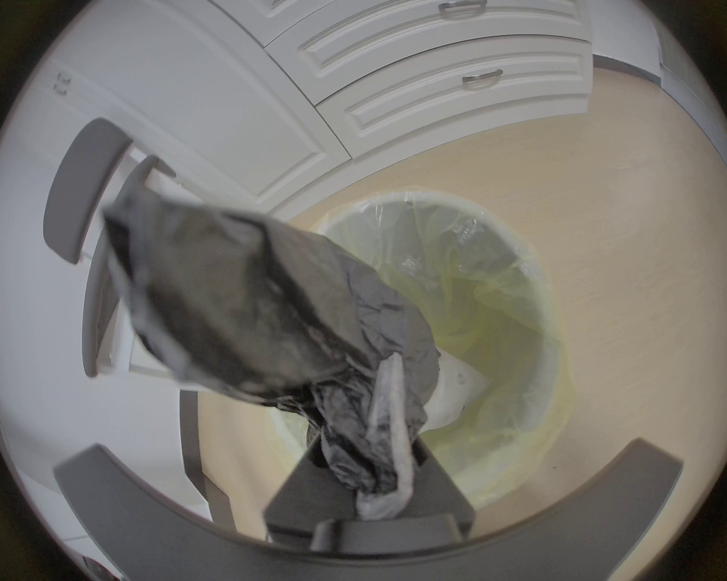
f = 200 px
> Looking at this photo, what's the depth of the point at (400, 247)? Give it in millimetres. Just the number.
179
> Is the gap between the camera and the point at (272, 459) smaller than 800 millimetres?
yes
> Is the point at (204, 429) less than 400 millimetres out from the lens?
no
